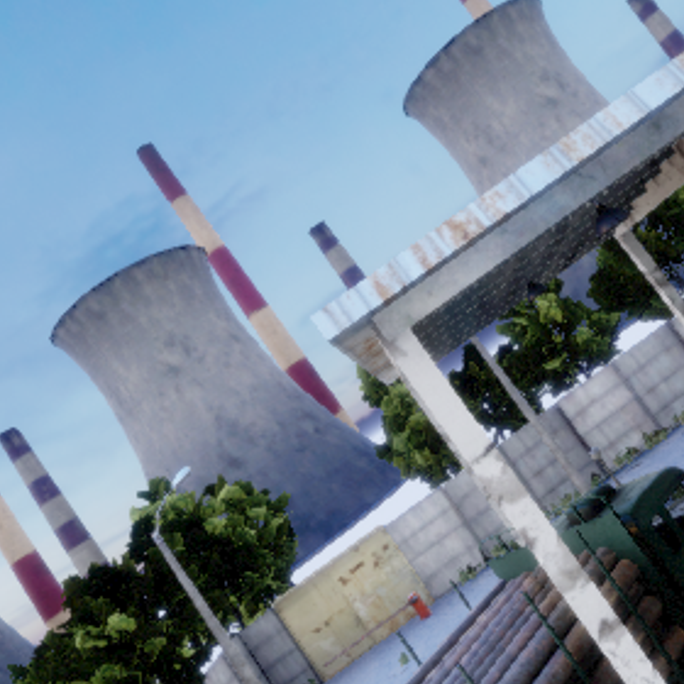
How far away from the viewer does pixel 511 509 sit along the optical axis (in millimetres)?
7405

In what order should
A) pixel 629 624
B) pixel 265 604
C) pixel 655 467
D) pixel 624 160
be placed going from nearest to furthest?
1. pixel 624 160
2. pixel 629 624
3. pixel 655 467
4. pixel 265 604

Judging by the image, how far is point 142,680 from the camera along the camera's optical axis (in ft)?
91.0

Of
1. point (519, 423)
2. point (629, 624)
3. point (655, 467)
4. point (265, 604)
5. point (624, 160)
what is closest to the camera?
point (624, 160)

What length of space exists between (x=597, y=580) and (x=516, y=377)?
24.8 metres

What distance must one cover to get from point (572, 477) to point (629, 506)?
786 inches

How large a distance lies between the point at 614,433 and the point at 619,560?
21990 millimetres

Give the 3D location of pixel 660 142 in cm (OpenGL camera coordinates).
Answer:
(310, 192, -733)

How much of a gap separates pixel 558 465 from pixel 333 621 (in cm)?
1158

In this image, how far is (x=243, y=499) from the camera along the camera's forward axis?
48.3m

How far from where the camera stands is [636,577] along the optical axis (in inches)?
454

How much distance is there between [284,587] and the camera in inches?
1671

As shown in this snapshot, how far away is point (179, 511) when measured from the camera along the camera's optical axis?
130 ft

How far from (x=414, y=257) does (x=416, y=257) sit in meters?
0.02

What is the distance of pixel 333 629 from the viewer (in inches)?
1314

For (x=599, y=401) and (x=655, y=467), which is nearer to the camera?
(x=655, y=467)

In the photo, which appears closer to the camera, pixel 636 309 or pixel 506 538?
pixel 506 538

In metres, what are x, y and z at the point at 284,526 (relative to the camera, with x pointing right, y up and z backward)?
(-3.26, -10.93, -47.01)

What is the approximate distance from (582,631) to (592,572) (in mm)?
1031

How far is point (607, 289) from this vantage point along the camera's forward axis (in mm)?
35163

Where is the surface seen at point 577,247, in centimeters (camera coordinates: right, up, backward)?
(573, 227, -1849)

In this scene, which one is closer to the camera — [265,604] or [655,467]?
[655,467]

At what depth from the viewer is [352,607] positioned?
33358 millimetres
